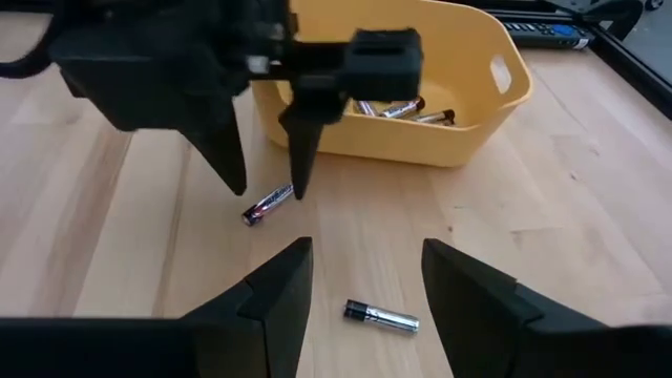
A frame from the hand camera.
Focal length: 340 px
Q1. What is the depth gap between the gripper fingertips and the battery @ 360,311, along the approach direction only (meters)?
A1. 0.063 m

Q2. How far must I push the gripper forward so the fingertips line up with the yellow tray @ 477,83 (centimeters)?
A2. 21.5 cm

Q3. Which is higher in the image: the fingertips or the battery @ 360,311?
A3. the fingertips

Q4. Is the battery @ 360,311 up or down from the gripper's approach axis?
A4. down

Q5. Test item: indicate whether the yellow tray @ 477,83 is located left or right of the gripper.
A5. right

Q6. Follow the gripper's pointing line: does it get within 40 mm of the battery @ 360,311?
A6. no

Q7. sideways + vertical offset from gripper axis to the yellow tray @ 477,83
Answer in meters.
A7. right 0.110 m, then up 0.040 m

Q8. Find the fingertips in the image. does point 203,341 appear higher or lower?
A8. lower

